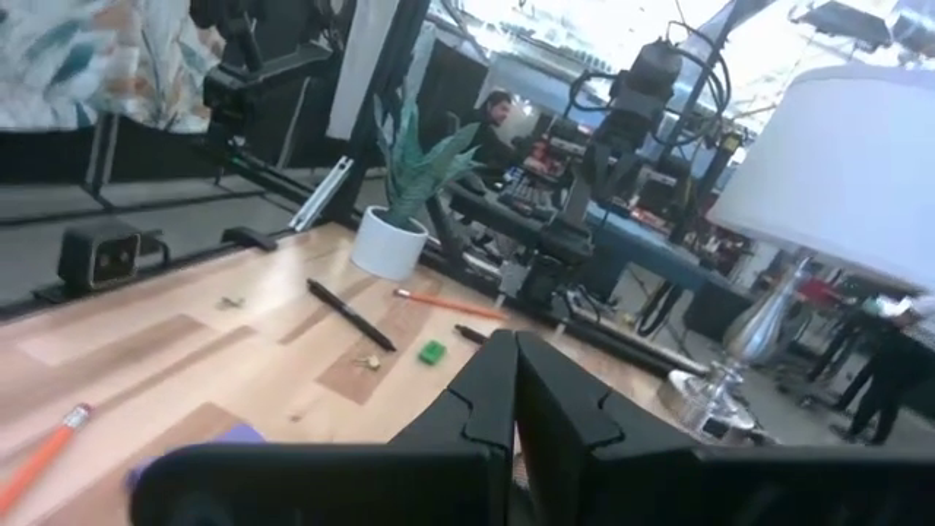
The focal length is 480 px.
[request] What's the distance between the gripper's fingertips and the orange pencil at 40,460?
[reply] Approximately 282 millimeters
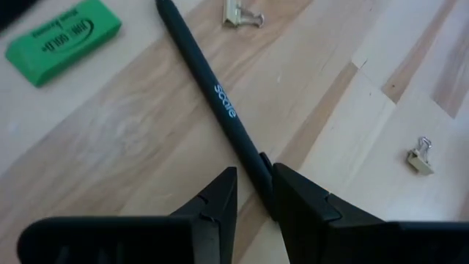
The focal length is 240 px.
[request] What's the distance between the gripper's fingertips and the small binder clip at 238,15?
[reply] Approximately 95 millimeters
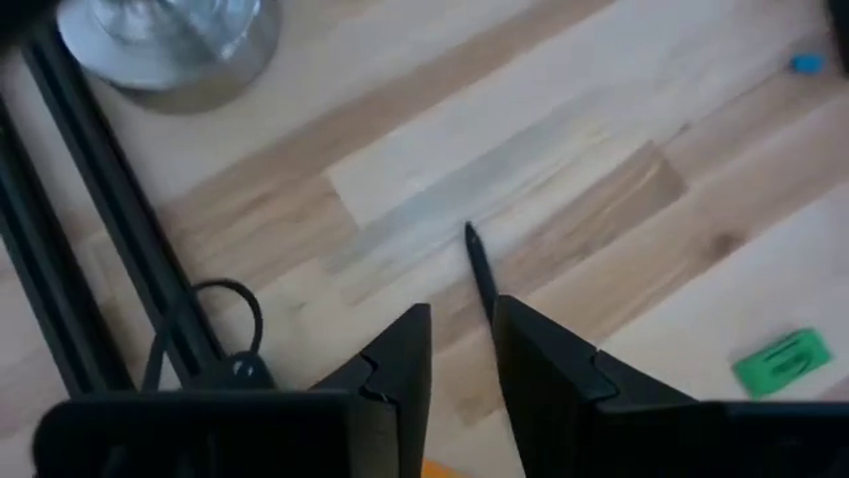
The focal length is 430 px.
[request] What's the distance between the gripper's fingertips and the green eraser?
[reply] Approximately 226 millimeters
